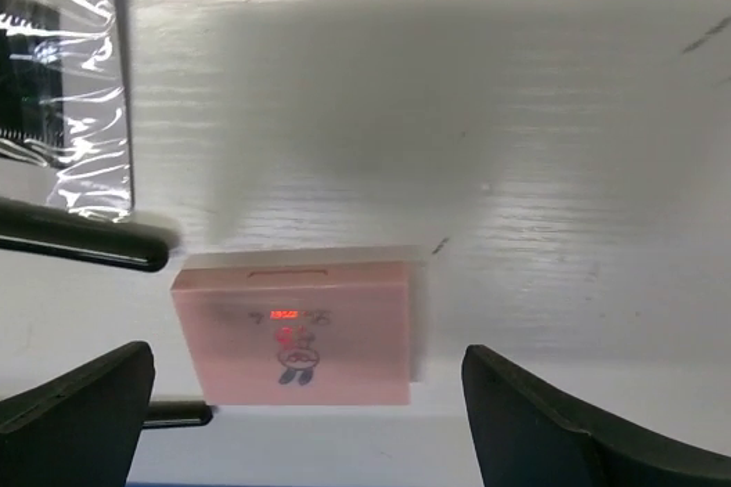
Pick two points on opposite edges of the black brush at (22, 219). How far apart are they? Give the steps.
Actual span ≈ 1.5 cm
Opposite edges: (17, 251), (26, 202)
Apparent span = √((26 - 17)² + (251 - 202)²) = 50 px
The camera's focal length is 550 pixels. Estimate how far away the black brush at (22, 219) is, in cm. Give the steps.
Distance from the camera = focal length · actual span / apparent span = 550 · 1.5 / 50 = 16.5 cm
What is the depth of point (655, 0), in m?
0.120
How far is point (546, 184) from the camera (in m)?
0.147
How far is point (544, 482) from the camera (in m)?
0.094
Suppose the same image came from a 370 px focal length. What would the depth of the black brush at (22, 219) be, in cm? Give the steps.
Distance from the camera = focal length · actual span / apparent span = 370 · 1.5 / 50 = 11.1 cm
